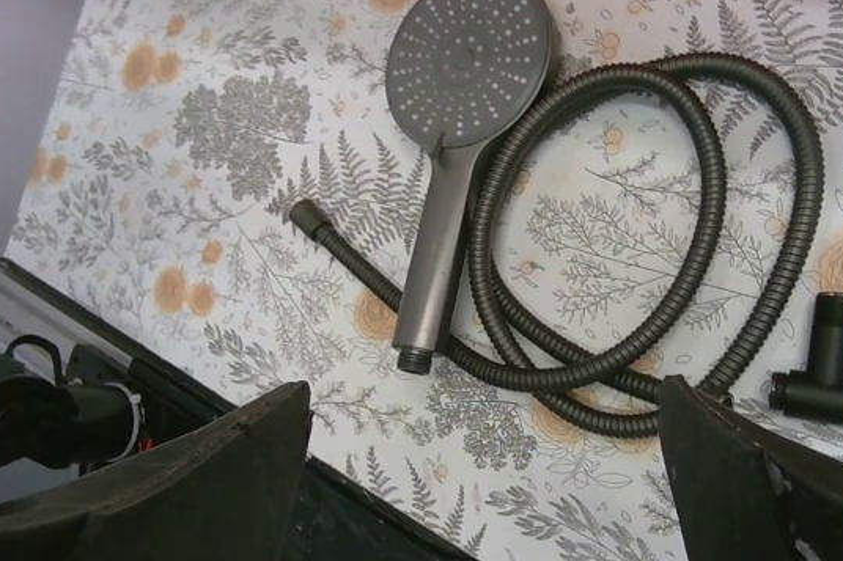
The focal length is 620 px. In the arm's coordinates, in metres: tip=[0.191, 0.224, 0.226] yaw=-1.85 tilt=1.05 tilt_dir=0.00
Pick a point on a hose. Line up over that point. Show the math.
Hose: pixel (662, 79)
Where the gripper would land: (658, 393)
Error right in the image ≈ 0.011 m
Error up in the image ≈ 0.173 m
Image right, in the arm's axes = (cos(yaw), sin(yaw)) = (cos(-1.85), sin(-1.85)) = (-0.276, -0.961)
Image up, in the arm's axes = (-sin(yaw), cos(yaw)) = (0.961, -0.276)
Move = error right × image right + error up × image up = 0.011 × (-0.276, -0.961) + 0.173 × (0.961, -0.276) = (0.163, -0.058) m
New position = tip + move = (0.191, 0.224) + (0.163, -0.058) = (0.354, 0.166) m
Distance to move = √(0.163² + (-0.058)²) = 0.173 m
Lined up before moving (within 0.02 m)? 0.173 ≥ 0.02, so no
